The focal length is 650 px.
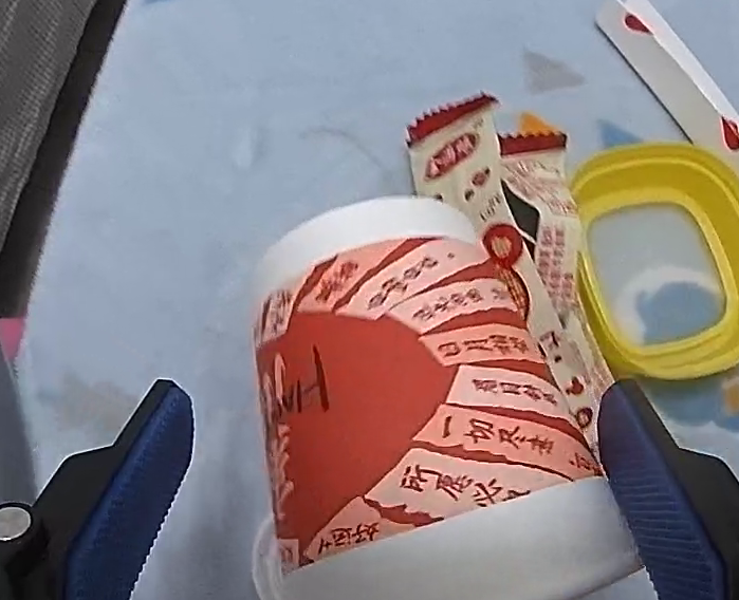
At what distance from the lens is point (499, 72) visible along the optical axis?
21.0 cm

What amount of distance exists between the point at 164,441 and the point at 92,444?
7.4 centimetres

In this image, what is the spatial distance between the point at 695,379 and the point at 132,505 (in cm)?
16.2

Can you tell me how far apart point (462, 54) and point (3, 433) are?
186 millimetres

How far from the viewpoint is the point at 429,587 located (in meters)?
0.091

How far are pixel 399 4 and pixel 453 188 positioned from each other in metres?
0.091

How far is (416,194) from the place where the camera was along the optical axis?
19.2cm

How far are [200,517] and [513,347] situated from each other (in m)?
0.095

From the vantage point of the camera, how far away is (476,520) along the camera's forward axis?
0.304 feet

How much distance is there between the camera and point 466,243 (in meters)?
0.127

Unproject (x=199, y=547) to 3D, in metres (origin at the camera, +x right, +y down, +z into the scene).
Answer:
(-0.044, 0.064, 0.155)

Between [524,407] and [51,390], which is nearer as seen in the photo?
[524,407]

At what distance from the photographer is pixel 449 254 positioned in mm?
122

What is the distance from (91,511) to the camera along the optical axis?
3.13 inches

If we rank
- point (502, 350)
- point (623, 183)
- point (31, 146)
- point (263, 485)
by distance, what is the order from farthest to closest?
point (31, 146) > point (623, 183) > point (263, 485) > point (502, 350)

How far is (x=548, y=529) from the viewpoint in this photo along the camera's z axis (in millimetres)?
93

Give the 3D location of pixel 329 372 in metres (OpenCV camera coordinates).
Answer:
(-0.007, 0.012, 0.111)

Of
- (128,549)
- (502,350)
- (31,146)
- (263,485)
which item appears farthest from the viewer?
(31,146)

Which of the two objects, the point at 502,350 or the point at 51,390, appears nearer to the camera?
the point at 502,350

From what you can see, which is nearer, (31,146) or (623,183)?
(623,183)

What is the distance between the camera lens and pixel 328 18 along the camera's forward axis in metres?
0.212

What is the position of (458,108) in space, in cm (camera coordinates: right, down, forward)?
(2.4, -5.2, 17.1)

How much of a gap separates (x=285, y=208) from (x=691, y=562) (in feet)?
0.478
